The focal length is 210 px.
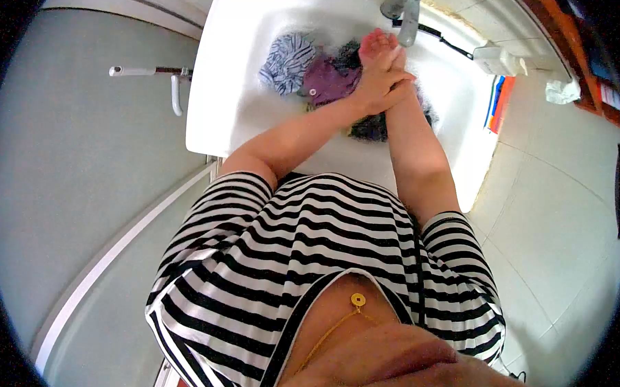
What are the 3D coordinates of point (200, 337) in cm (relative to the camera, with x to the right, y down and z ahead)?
(-8.2, 10.9, 11.6)

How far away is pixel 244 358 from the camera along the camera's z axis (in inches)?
4.43

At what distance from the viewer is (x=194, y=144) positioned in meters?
0.435

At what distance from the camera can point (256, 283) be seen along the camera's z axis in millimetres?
158

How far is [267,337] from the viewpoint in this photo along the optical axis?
0.126 metres

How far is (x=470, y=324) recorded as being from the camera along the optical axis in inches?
4.94

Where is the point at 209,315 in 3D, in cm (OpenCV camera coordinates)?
(-7.5, 9.2, 12.6)

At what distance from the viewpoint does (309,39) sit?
1.307ft

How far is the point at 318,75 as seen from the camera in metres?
0.438

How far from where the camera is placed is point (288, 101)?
48.5cm

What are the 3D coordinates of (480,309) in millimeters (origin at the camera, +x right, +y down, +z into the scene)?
(165, 113, 131)

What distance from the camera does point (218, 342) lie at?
0.117 metres

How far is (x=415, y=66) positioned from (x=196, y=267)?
625 mm

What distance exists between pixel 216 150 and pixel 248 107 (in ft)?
0.420
